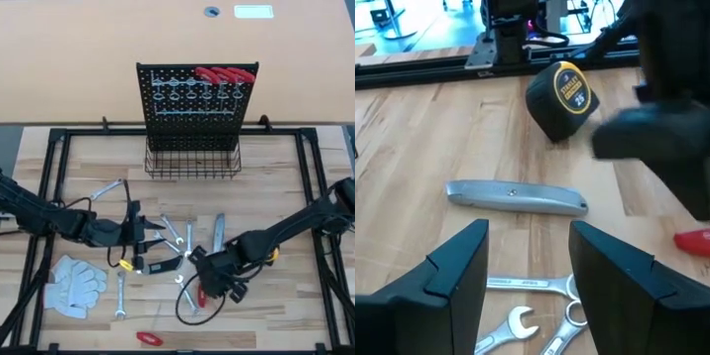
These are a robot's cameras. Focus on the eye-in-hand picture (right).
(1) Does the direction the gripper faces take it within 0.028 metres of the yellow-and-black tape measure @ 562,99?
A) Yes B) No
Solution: B)
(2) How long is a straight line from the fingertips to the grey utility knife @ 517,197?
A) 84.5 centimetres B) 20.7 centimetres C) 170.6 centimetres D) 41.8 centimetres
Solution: B)
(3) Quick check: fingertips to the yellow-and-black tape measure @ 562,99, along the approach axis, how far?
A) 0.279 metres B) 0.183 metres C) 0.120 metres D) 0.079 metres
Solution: A)
